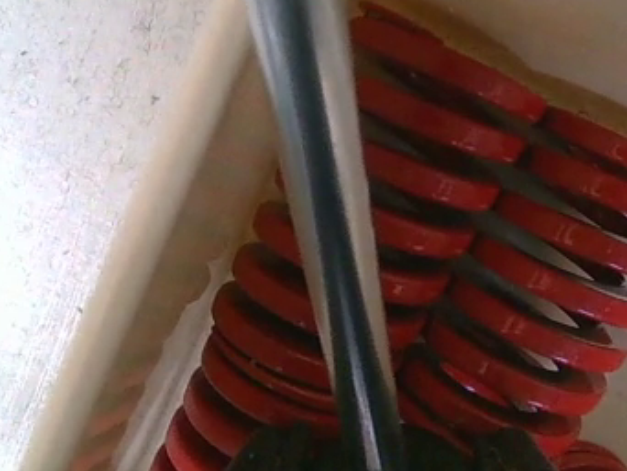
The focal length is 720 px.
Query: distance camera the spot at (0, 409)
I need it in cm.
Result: 13.7 cm
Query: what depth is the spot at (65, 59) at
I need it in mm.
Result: 119 mm
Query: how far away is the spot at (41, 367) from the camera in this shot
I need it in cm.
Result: 13.4 cm
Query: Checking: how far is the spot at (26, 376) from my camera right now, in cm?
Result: 13.5 cm
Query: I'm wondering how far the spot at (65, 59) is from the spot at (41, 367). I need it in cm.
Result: 5.5 cm
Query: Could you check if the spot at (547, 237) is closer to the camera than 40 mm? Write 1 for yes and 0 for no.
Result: 0
